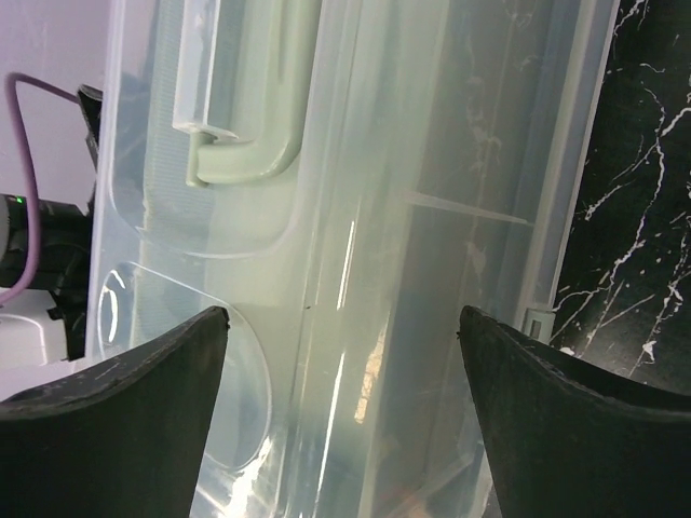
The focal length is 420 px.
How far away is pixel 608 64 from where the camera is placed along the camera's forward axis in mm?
261

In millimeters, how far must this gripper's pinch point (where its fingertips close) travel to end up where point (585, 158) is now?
211

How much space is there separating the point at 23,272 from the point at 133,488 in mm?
314

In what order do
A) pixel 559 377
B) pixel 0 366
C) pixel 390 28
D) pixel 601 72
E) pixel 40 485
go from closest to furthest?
pixel 40 485, pixel 559 377, pixel 390 28, pixel 601 72, pixel 0 366

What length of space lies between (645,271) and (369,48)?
0.731 ft

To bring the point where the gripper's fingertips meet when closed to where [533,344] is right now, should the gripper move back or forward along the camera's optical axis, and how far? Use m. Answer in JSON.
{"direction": "back", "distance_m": 0.043}

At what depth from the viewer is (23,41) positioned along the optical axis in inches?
21.08

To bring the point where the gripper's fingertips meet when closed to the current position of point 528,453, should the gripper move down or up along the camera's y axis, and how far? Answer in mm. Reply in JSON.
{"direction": "down", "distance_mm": 24}

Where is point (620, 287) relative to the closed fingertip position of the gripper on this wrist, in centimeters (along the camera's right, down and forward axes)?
(16.9, -0.5, 10.9)

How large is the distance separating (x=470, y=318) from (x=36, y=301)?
0.36m

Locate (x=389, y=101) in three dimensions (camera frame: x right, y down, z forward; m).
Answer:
(0.012, -0.048, 0.126)

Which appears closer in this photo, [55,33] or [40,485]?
[40,485]

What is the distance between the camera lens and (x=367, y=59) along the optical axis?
0.12m

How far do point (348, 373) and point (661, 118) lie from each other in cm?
24.6

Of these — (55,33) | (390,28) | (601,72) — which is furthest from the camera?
(55,33)

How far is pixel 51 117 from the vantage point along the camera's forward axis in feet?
1.93

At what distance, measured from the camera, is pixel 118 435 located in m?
0.08

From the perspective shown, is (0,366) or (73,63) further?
(73,63)

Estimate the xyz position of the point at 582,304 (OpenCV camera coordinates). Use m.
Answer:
(0.150, 0.027, 0.271)

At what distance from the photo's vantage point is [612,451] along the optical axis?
0.07 m

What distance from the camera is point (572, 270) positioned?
0.27m

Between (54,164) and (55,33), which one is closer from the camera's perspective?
(55,33)

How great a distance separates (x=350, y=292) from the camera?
0.427 ft

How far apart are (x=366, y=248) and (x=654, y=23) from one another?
0.25m

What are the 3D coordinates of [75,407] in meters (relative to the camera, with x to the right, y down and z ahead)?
(-0.044, 0.023, 0.066)

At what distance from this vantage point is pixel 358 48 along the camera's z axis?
126 millimetres
